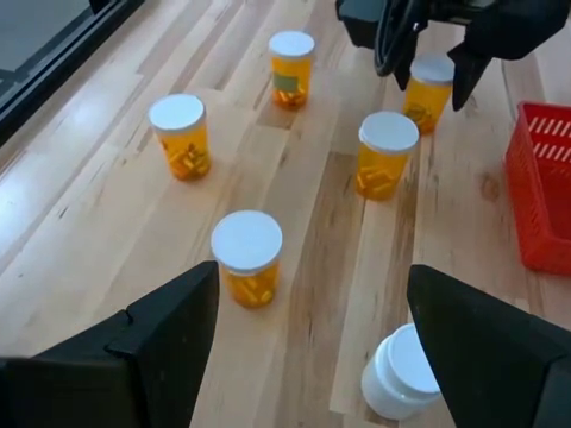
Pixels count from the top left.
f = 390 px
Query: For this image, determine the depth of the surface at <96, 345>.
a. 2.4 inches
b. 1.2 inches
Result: a
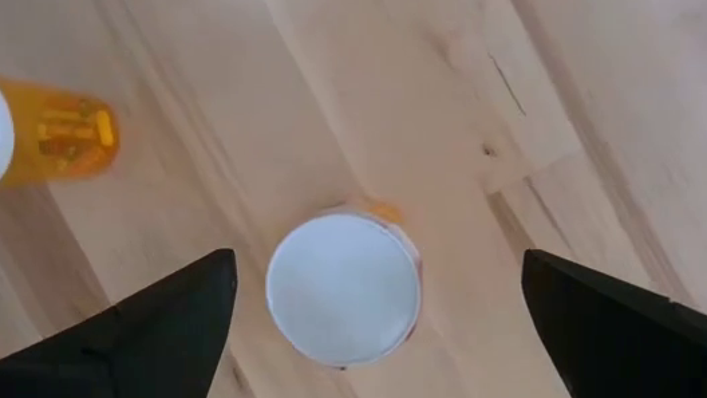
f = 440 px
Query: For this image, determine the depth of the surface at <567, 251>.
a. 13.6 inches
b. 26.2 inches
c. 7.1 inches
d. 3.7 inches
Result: c
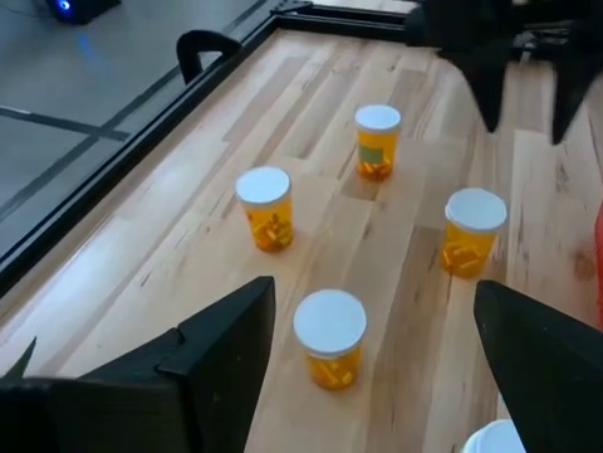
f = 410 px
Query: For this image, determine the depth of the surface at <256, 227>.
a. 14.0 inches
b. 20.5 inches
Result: a
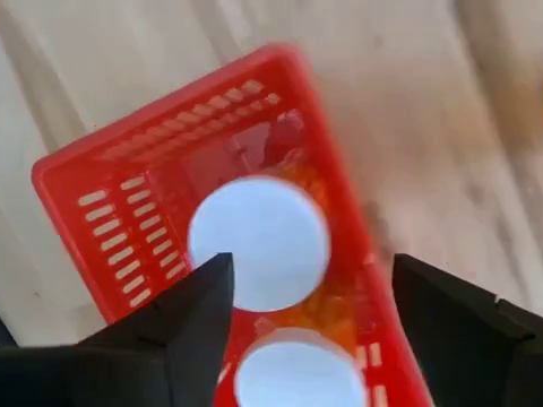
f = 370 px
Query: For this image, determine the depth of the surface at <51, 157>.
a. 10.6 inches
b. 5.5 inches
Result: b
